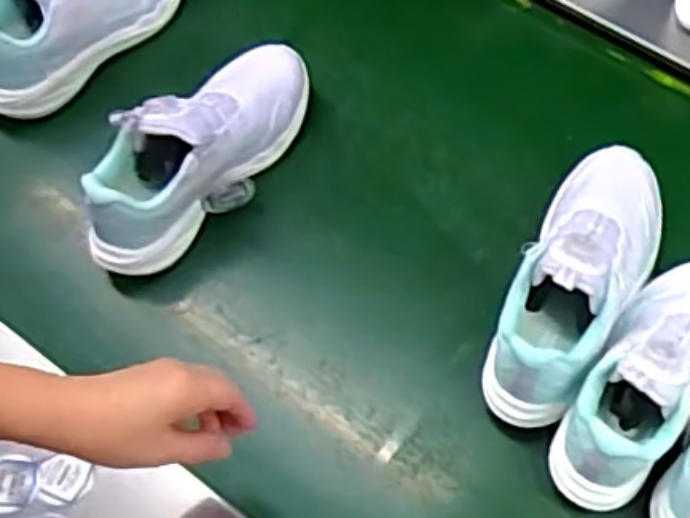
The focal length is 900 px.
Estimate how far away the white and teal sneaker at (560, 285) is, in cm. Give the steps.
Edges: (643, 156), (499, 420)
Real size across the view ≈ 24.3 cm
Apparent size = sqrt((643 - 499)^2 + (420 - 156)^2) = 301 px
Depth = focal length * real size / apparent size = 900 * 24.3 / 301 = 72.7 cm
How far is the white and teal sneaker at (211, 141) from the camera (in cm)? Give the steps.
Edges: (87, 237), (302, 56)
Real size across the view ≈ 24.6 cm
Apparent size = sqrt((302 - 87)^2 + (237 - 56)^2) = 281 px
Depth = focal length * real size / apparent size = 900 * 24.6 / 281 = 78.8 cm
